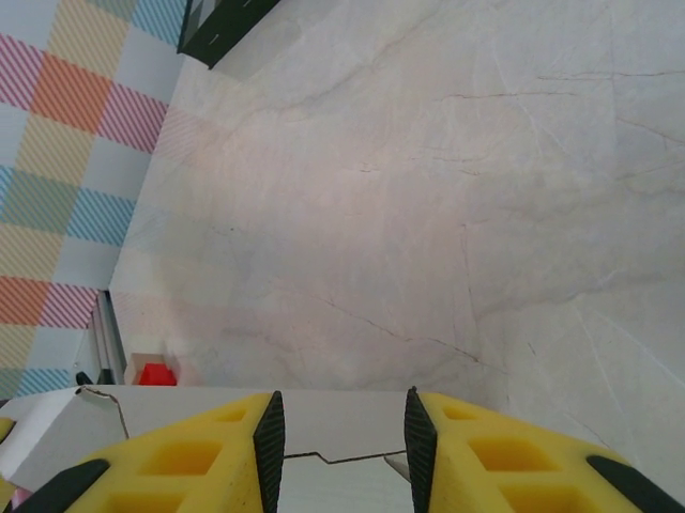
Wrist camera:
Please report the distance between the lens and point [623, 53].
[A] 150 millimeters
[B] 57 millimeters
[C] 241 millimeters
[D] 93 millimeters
[A]
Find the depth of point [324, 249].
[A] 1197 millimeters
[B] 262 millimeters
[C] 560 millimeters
[B]
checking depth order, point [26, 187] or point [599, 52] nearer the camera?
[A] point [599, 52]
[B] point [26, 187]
[A]
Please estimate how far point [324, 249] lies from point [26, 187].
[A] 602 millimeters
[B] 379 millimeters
[A]
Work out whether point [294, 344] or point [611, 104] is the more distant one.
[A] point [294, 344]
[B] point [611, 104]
[A]
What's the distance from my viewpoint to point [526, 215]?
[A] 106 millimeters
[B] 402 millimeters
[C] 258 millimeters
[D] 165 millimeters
[D]
